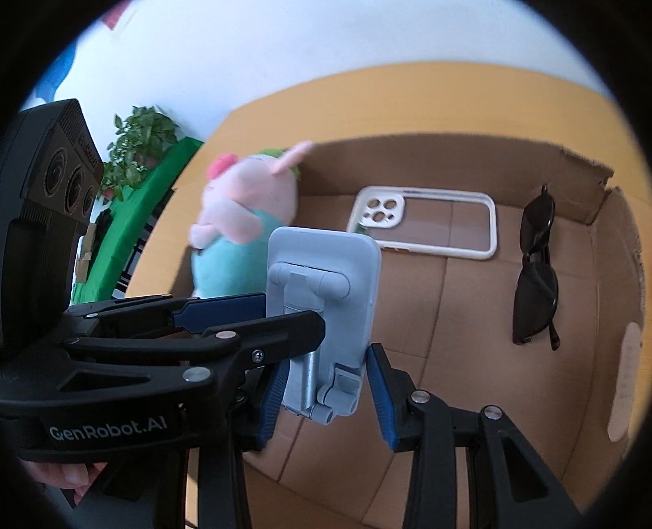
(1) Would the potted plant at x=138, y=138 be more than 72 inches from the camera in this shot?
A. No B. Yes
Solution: A
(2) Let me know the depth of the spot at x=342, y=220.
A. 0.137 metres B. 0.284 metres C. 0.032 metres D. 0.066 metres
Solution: B
